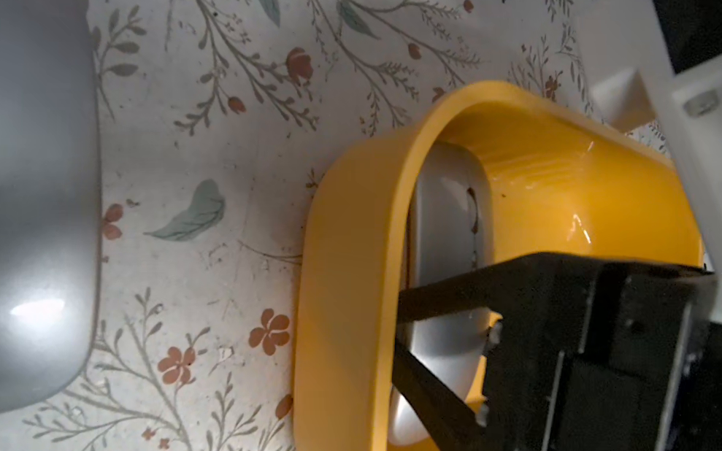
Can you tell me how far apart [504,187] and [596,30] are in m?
0.125

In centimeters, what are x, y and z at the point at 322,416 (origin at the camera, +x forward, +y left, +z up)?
(15.5, 1.3, -6.0)

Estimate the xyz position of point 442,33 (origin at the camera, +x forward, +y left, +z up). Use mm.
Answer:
(237, -37, 80)

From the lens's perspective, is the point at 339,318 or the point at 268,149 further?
the point at 268,149

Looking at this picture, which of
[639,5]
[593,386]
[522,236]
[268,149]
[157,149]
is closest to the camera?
[593,386]

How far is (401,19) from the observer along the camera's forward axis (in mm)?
221

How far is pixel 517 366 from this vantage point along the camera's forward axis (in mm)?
114

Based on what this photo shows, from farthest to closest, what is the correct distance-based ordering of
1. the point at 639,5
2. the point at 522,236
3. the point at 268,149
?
the point at 522,236, the point at 268,149, the point at 639,5

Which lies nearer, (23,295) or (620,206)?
(23,295)

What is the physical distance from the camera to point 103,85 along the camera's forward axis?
0.482ft

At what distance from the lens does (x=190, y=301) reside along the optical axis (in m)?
0.161

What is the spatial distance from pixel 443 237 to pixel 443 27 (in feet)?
0.363

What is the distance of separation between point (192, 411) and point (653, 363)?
13.7cm

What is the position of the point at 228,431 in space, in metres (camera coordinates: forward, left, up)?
(0.169, 0.048, -0.070)

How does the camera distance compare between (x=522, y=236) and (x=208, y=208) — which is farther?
(x=522, y=236)

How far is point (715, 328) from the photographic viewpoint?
0.114 meters

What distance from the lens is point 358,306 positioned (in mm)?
140

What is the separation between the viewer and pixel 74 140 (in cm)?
12.3

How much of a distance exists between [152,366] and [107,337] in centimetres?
1.7

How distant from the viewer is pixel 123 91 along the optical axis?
0.150 metres

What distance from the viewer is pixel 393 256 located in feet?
0.431

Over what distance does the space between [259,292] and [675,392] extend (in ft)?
0.423

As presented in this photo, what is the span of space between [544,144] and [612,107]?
5.8cm
